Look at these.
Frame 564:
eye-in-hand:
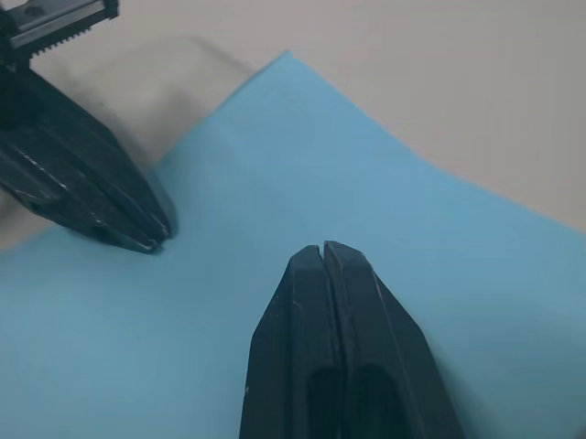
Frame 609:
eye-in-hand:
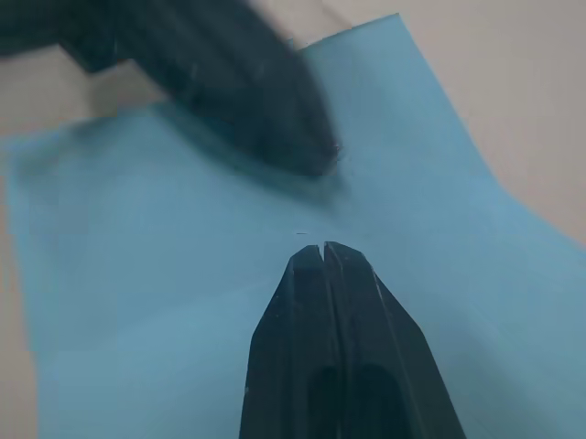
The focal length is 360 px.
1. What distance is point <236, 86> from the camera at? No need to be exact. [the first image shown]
0.16 m
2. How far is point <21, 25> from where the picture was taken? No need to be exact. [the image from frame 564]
0.11 m
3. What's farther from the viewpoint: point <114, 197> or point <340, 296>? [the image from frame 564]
point <114, 197>
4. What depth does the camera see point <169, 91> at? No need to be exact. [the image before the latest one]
0.17 m
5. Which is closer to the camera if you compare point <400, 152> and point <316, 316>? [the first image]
point <316, 316>
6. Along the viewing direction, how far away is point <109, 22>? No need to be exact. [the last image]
0.10 m
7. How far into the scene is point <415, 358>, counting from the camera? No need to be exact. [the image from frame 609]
0.06 m
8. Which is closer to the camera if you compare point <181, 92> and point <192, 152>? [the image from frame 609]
point <181, 92>
